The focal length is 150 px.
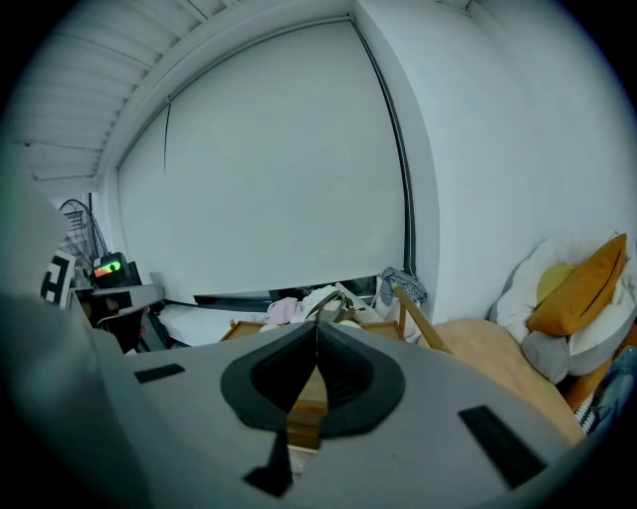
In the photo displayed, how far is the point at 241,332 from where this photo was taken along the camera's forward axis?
51.9cm

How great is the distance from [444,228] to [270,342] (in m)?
0.68

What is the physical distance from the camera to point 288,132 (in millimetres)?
690

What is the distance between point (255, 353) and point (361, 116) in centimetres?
98.9

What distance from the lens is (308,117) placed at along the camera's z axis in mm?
658

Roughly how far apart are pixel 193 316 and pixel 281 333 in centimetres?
168.0

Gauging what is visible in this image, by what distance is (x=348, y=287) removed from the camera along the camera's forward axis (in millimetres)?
1095

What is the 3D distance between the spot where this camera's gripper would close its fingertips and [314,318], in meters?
0.73

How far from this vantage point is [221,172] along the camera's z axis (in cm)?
78.0

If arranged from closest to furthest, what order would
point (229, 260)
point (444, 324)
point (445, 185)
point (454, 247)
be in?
point (445, 185), point (454, 247), point (444, 324), point (229, 260)

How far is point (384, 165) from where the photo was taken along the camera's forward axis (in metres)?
0.69

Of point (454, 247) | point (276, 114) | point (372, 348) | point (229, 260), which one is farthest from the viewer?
point (229, 260)

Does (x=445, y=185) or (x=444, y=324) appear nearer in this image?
(x=445, y=185)

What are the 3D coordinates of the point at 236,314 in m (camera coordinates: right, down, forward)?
(-0.694, 0.529, 1.108)

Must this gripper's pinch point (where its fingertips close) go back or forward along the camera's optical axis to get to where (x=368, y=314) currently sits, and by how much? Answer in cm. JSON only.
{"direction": "forward", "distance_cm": 50.5}

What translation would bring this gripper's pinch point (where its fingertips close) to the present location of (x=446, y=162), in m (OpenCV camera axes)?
(0.496, -0.397, 0.319)

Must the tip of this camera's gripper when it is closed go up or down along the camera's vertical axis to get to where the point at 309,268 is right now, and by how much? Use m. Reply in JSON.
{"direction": "down", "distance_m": 0.052}

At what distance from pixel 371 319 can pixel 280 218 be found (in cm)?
70.3

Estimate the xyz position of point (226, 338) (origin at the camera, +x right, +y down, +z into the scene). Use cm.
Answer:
(-35.9, 33.7, 47.8)

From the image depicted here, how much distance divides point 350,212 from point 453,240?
0.50m

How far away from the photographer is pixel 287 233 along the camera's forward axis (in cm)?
84.2

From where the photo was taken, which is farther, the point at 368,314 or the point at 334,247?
the point at 334,247

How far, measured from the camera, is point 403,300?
389 millimetres

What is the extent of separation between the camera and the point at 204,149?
749 millimetres

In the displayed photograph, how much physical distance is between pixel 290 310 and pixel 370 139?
43.27 inches

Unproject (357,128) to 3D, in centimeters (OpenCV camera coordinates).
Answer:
(20.2, -64.9, 65.0)
